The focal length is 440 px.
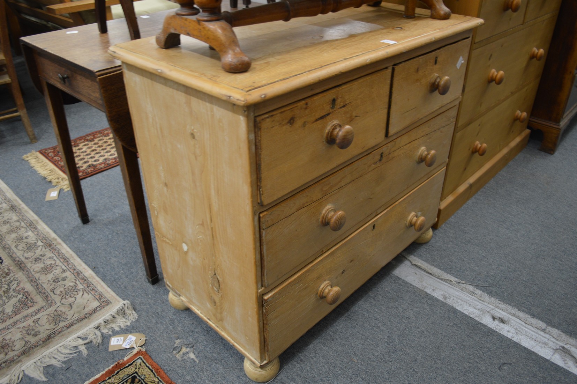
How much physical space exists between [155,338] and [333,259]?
599mm

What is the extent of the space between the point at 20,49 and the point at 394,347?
4319 mm

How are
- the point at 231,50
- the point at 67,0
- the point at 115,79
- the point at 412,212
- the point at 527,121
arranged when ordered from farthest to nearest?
1. the point at 67,0
2. the point at 527,121
3. the point at 412,212
4. the point at 115,79
5. the point at 231,50

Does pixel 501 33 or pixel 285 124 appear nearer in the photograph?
pixel 285 124

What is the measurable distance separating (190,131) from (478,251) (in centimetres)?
124

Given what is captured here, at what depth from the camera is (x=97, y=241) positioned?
1740 mm

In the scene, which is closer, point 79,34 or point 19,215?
point 79,34

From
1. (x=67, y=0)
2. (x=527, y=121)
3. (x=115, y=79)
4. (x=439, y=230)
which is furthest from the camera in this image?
(x=67, y=0)

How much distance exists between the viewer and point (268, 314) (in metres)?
1.07

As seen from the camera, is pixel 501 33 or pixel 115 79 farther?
pixel 501 33

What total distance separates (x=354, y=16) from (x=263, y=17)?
0.43m

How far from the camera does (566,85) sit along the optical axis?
2.17 metres

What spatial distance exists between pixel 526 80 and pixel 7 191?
2442mm

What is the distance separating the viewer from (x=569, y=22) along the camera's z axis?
6.68 ft

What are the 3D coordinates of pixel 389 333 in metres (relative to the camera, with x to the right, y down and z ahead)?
(0.31, 0.43, 1.35)

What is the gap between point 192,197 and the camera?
1.06 m

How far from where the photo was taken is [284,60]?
0.93m

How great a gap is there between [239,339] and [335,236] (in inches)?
14.7

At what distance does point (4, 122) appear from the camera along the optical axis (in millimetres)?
2787

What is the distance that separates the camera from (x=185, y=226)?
115cm

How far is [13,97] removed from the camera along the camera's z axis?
2504 mm

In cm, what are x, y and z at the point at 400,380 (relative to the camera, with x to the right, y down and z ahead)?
(31, 52, 121)

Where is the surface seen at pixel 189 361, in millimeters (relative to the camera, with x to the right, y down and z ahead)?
(-283, 486, 1263)
